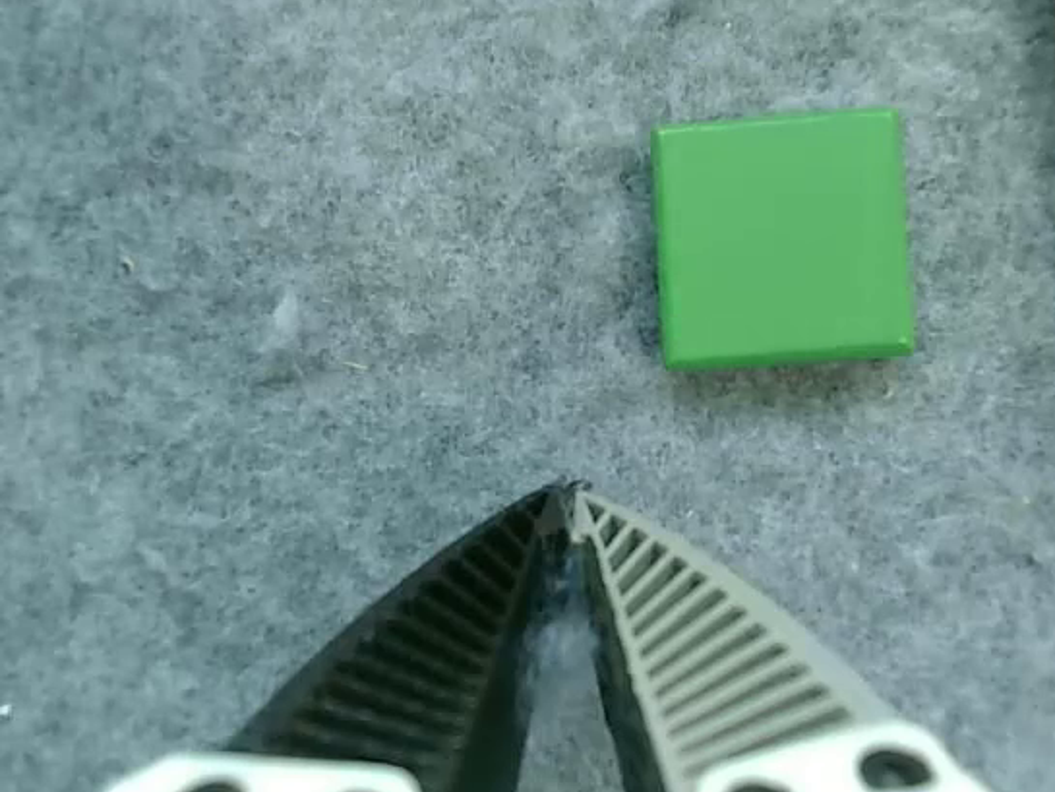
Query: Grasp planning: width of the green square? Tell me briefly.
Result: I'd say 3.4 cm.
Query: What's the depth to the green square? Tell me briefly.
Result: Looks like 12.2 cm.
